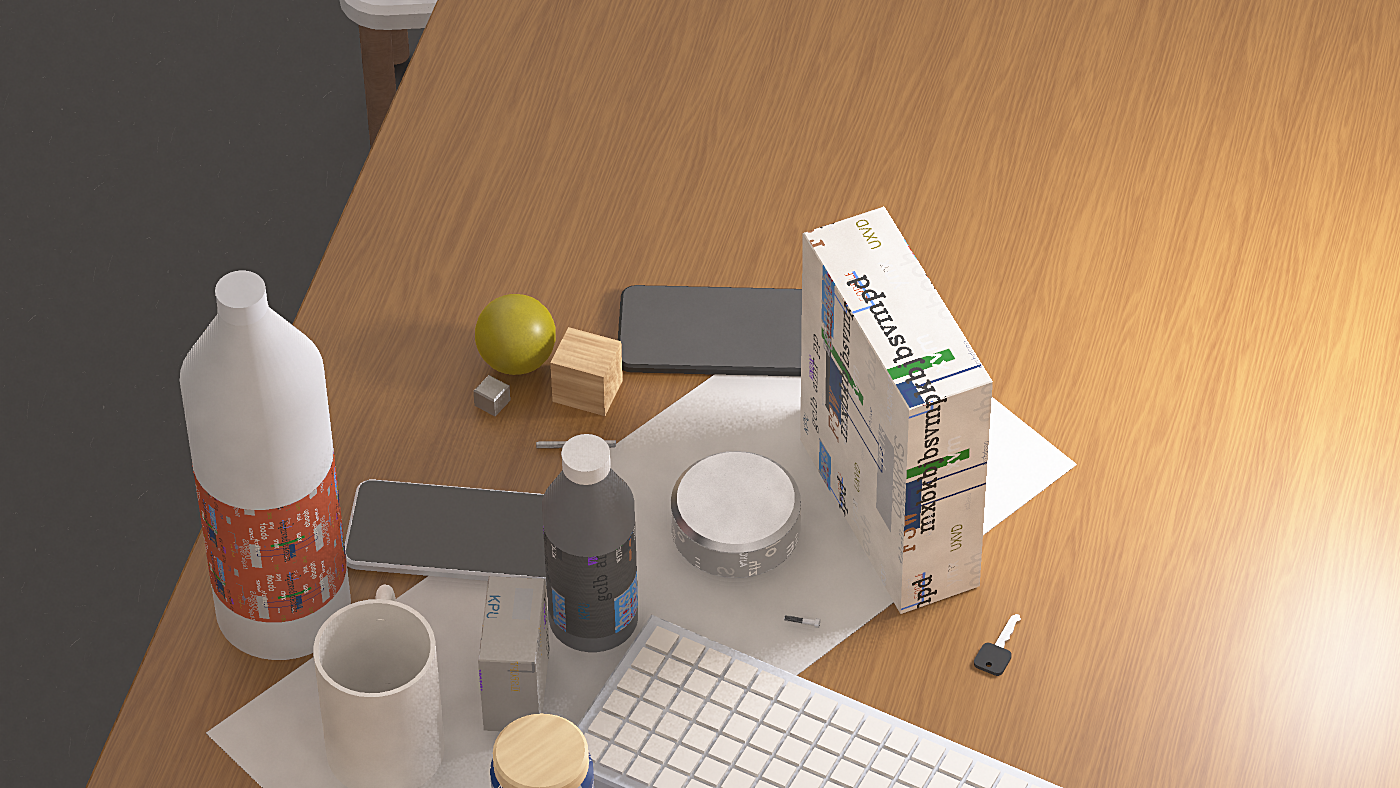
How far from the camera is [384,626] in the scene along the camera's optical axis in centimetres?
273.9

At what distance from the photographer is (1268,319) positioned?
3.005 m

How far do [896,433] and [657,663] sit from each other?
0.222 metres

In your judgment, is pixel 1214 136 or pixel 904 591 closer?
pixel 904 591

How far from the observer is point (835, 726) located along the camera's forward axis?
2.770 metres

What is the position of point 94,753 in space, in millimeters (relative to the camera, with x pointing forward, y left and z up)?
(3883, 536, -318)

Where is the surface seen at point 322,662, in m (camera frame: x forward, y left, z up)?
(2.720, 0.234, -0.166)

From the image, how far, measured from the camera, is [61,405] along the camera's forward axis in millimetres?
4142

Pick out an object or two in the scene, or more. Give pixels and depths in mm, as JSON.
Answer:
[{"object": "bottle", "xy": [264, 474], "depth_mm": 2682}, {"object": "can", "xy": [735, 514], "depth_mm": 2854}]

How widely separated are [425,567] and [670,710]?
201mm

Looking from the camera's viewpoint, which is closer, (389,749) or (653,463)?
(389,749)

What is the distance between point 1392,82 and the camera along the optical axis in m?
3.149

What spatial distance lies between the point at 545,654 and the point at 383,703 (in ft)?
0.501

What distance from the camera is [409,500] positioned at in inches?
114.12

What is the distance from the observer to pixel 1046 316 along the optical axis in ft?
9.871

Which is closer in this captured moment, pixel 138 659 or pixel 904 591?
pixel 904 591

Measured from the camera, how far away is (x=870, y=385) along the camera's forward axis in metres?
2.746

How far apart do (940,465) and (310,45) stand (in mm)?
1832
